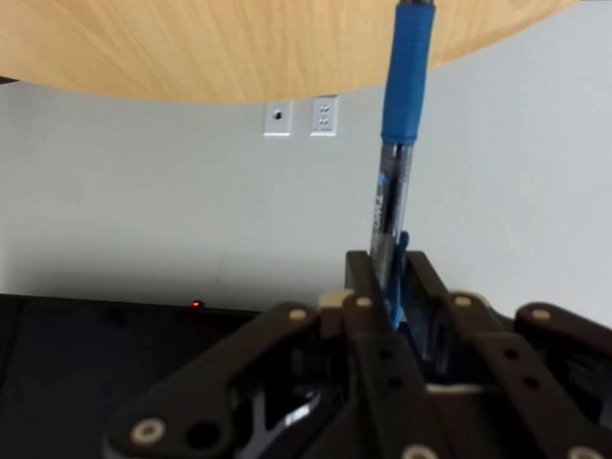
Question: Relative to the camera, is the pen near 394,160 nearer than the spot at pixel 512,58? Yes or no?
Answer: Yes

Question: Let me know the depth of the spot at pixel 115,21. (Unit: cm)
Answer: About 47.1 cm

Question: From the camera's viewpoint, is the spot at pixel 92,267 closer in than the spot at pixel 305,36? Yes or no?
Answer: No

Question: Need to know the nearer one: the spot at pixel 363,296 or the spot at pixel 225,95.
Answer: The spot at pixel 363,296

